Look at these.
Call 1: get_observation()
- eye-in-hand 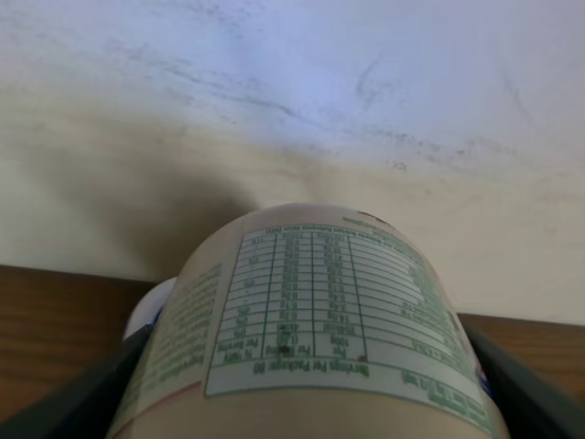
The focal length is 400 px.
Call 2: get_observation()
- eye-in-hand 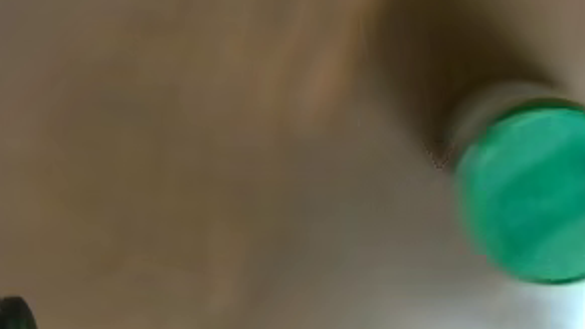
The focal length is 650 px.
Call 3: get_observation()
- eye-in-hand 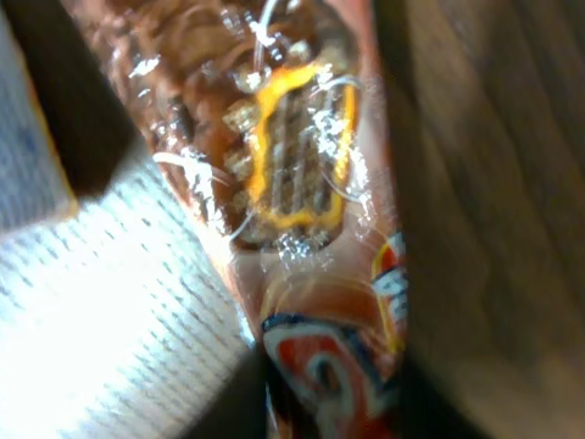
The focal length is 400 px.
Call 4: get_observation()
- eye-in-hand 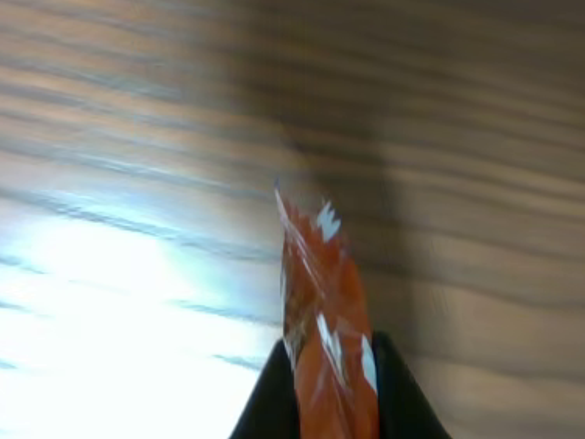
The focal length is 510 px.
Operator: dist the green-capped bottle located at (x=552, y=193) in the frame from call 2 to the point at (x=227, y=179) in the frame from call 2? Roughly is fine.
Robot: 17 centimeters
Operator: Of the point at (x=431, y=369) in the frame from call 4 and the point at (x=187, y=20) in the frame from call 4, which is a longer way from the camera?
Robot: the point at (x=431, y=369) in the frame from call 4
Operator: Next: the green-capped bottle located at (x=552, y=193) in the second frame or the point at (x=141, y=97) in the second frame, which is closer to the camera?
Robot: the green-capped bottle located at (x=552, y=193) in the second frame
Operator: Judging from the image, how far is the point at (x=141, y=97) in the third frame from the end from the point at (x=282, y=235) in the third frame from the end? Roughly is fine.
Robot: 10 centimeters
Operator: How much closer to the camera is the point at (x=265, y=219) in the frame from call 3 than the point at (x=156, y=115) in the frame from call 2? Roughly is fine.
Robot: 28 centimeters
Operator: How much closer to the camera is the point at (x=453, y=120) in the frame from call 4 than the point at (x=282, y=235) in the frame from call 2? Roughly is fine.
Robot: 21 centimeters
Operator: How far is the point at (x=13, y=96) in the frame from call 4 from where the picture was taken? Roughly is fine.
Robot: 13 centimeters
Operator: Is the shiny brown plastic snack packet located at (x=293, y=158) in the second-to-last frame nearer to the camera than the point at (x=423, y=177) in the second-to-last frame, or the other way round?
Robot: the shiny brown plastic snack packet located at (x=293, y=158) in the second-to-last frame
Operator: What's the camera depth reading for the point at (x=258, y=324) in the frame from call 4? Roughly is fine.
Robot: 15 centimeters
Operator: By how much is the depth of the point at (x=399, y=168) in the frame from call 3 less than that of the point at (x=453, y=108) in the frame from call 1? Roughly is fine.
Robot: 8 centimeters
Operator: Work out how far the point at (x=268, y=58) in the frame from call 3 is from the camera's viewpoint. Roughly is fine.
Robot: 6 centimeters
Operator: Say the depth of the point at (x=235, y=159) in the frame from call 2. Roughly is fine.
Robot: 34 centimeters
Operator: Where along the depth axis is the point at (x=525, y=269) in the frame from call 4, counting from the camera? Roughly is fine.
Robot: 16 centimeters
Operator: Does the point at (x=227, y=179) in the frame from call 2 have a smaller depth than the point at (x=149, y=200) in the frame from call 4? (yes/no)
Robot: no
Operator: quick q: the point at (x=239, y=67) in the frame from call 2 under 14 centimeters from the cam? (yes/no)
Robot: no
